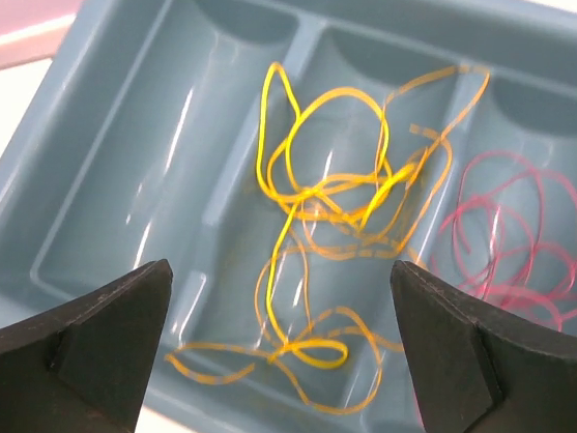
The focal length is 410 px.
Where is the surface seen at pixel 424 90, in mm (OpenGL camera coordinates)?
(99, 91, -293)

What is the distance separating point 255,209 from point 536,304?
203 mm

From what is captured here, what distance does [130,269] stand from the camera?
0.309 meters

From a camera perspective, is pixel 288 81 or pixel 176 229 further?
pixel 176 229

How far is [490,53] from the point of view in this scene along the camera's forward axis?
10.34 inches

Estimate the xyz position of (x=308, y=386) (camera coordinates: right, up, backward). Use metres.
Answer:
(0.013, -0.111, -0.262)

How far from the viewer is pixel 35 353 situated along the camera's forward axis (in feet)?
0.245

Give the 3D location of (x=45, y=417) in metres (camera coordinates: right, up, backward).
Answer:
(-0.047, -0.039, -0.077)

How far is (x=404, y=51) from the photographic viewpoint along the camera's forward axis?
28.8cm

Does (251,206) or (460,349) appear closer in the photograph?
(460,349)

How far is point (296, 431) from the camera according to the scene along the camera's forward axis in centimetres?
21.0

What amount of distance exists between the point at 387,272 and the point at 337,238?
6.5cm

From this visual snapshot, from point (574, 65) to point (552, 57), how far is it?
14mm

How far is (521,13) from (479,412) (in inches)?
9.64

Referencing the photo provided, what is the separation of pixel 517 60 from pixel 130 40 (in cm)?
26.5

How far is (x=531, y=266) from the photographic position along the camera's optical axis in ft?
0.919

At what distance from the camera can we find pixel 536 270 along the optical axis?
0.913ft

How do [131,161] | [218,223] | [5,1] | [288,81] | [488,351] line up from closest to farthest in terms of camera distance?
[488,351] → [218,223] → [288,81] → [131,161] → [5,1]

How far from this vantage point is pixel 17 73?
37.8 centimetres

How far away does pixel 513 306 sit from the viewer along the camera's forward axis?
27.6 cm

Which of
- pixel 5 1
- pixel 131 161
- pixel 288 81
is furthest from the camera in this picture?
pixel 5 1

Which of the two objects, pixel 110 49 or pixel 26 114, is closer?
pixel 26 114

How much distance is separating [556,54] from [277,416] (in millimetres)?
270
